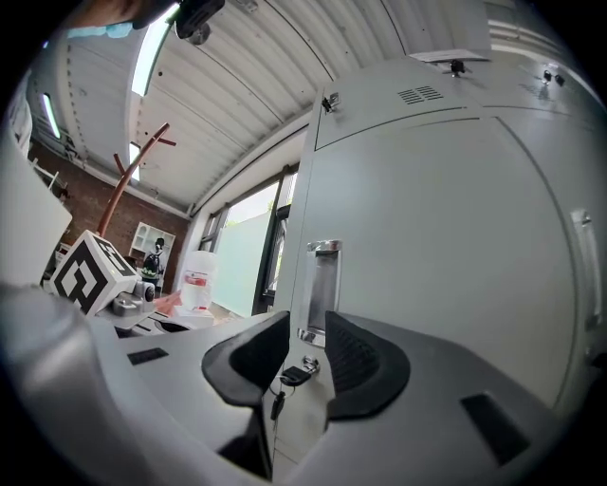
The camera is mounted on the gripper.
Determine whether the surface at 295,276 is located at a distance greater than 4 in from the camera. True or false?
true
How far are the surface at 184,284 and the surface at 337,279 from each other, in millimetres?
1264 mm
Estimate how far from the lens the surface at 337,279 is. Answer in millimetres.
134 mm
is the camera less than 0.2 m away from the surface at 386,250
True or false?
true
